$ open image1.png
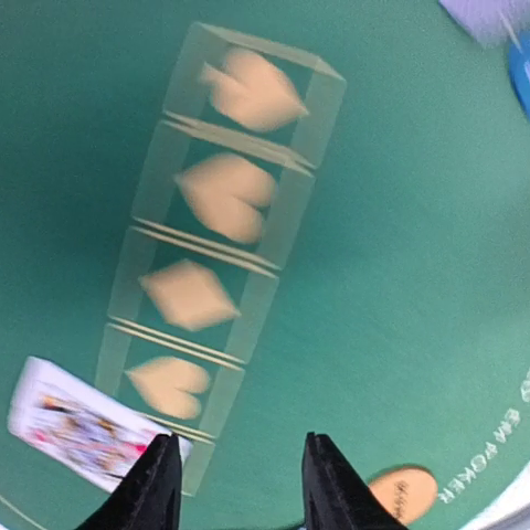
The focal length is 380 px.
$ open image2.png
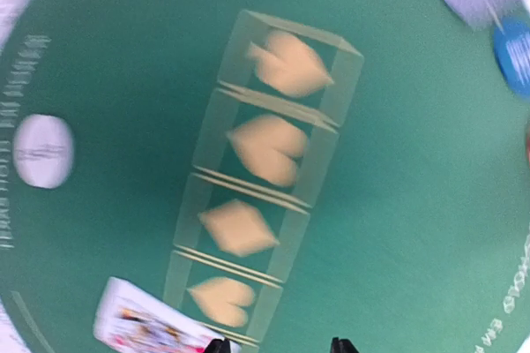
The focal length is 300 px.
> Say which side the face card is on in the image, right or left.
left
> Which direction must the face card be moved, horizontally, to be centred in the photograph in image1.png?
right
